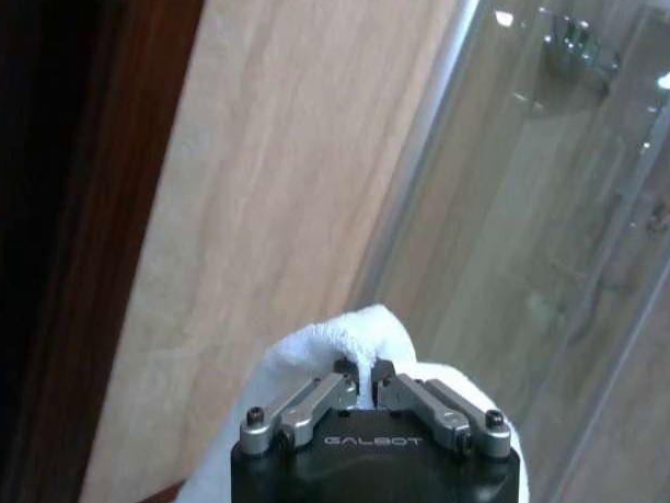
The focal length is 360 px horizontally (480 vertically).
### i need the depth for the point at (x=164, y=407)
55.7 cm.

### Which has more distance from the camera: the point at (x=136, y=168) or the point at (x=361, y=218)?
The point at (x=361, y=218).

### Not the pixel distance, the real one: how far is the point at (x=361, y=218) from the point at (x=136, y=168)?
46.6 cm.

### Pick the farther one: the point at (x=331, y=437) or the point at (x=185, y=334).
The point at (x=185, y=334).

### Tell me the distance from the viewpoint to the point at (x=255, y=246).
57.0 cm.

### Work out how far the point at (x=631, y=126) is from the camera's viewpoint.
59.4 cm.

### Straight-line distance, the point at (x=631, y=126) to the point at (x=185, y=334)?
77.1 cm.

